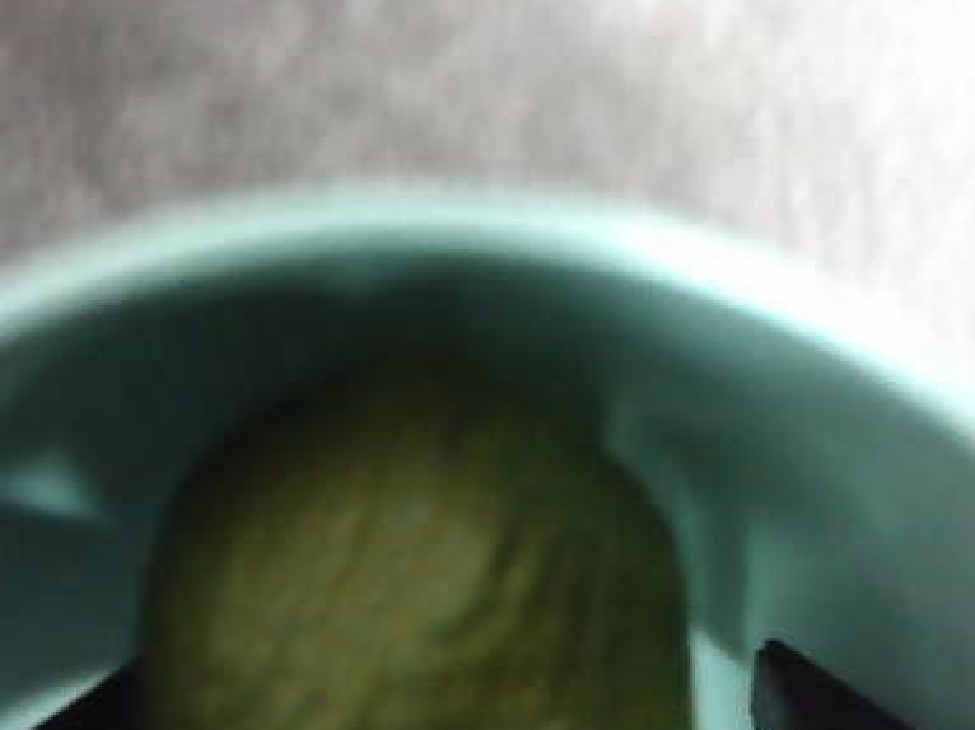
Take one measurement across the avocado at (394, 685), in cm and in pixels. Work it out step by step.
True span: about 4.6 cm
Opposite edges: (146, 685), (688, 685)
Span in pixels = 688 - 146 = 542 px
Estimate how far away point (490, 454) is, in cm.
9.5
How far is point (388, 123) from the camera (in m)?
0.125
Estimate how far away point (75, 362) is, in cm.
11.4
